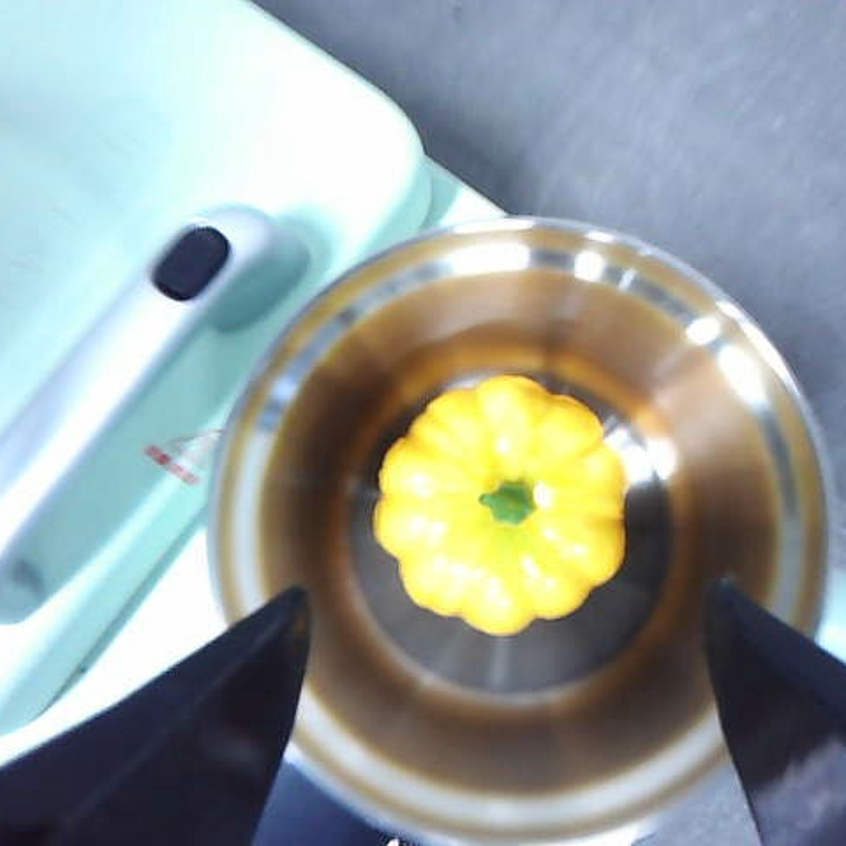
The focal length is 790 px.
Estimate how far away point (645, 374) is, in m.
0.225
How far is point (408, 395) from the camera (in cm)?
24.1
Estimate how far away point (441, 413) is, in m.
0.240
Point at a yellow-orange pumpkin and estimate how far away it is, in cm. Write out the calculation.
Location: (503, 506)
Edge pixels: (442, 396), (561, 614)
Apparent size = √((561 - 442)² + (614 - 396)²) = 248 px
Actual size ≈ 7.4 cm
Depth = focal length · actual size / apparent size = 790 · 7.4 / 248 = 23.6 cm
